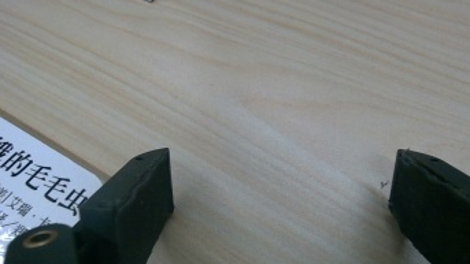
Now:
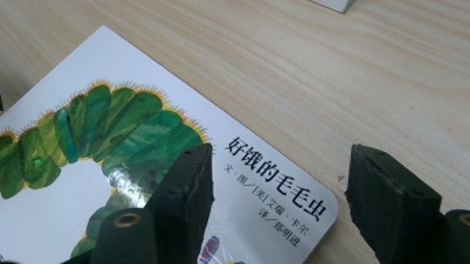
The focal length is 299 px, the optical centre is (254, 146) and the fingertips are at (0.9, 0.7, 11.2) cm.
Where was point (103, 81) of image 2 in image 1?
out of view
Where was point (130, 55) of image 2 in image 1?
out of view
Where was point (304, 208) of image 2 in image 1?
[60, 202]
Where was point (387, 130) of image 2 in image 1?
[184, 109]
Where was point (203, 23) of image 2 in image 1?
out of view
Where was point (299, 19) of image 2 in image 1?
[103, 8]
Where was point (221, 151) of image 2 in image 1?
out of view
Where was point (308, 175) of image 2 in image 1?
[71, 162]
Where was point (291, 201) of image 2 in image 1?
[42, 196]
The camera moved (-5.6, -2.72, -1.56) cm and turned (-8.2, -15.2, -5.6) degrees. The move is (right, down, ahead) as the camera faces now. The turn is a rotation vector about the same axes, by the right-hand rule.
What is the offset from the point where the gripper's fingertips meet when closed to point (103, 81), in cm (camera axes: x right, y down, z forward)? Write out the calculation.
Match in image 1: out of view, so can't triangulate
Depth by eye ≈ 17.4 cm
Right of the camera = (x - centre x) × depth / focal length = (103 - 254) × 17.4 / 299 = -8.8 cm
Down from the camera = (y - centre y) × depth / focal length = (81 - 146) × 17.4 / 299 = -3.8 cm
Offset = (right, down, depth) - fingertips = (-8.8, -3.8, 17.4) - (0.9, 0.7, 11.2) = (-9.7, -4.5, 6.2) cm
Between the fingers? no
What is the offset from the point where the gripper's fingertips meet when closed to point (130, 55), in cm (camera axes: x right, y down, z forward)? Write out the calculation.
Match in image 1: out of view, so can't triangulate
Depth by eye ≈ 18.0 cm
Right of the camera = (x - centre x) × depth / focal length = (130 - 254) × 18.0 / 299 = -7.5 cm
Down from the camera = (y - centre y) × depth / focal length = (55 - 146) × 18.0 / 299 = -5.5 cm
Offset = (right, down, depth) - fingertips = (-7.5, -5.5, 18.0) - (0.9, 0.7, 11.2) = (-8.4, -6.2, 6.8) cm
Between the fingers? no
